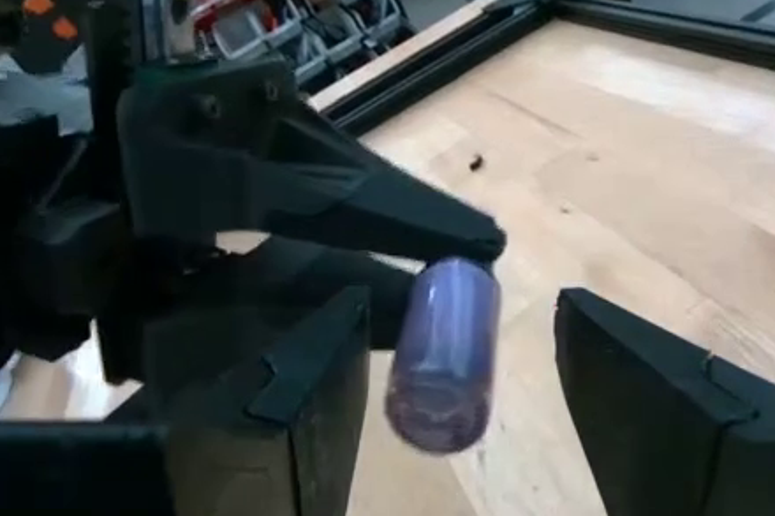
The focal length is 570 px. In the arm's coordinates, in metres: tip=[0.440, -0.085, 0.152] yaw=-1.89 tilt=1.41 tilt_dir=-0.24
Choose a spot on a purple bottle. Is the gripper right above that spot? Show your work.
Purple bottle: at (439, 393)
Spot straight below the gripper: (459, 306)
Offset right in the picture ≈ -0.004 m
Offset up in the picture ≈ -0.024 m
Picture right, in the arm's axes = (cos(yaw), sin(yaw)) = (cos(-1.89), sin(-1.89)) = (-0.314, -0.949)
Picture up, in the arm's axes = (-sin(yaw), cos(yaw)) = (0.949, -0.314)
Move = offset right * picture right + offset up * picture up = -0.004 * (-0.314, -0.949) + (-0.024) * (0.949, -0.314) = (-0.022, 0.011) m
Goal = tip + move = (0.440, -0.085) + (-0.022, 0.011) = (0.418, -0.074) m
Length of the move = sqrt((-0.022)^2 + 0.011^2) = 0.025 m
Lined up (within 0.02 m)? 0.025 >= 0.02, so no
